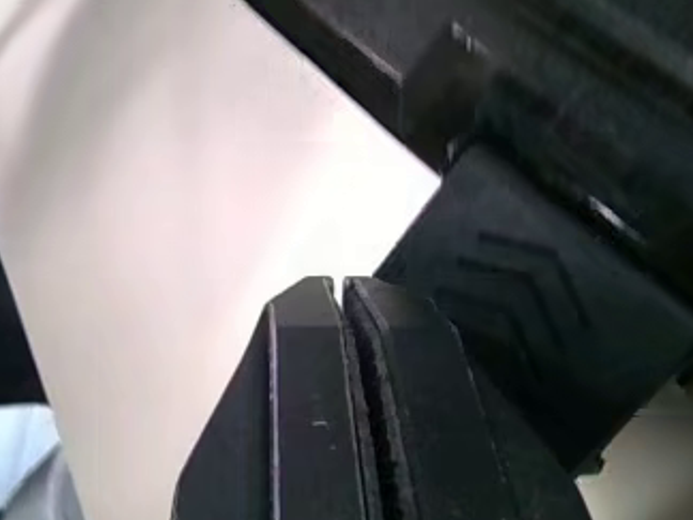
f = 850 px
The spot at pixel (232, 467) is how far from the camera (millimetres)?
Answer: That's 64 mm.
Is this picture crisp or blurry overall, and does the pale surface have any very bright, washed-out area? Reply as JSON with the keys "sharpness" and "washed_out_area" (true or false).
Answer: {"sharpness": "blurry", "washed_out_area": true}
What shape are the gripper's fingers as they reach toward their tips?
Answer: They taper, getting narrower toward blunt, flat tips.
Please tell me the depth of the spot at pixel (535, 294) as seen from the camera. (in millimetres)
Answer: Its depth is about 83 mm.
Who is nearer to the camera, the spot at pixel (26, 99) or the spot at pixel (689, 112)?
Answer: The spot at pixel (689, 112), it seems.
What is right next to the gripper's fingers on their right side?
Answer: A black part with angled grooves
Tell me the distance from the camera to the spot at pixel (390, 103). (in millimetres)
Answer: That's 94 mm.
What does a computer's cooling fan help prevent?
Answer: Overheating
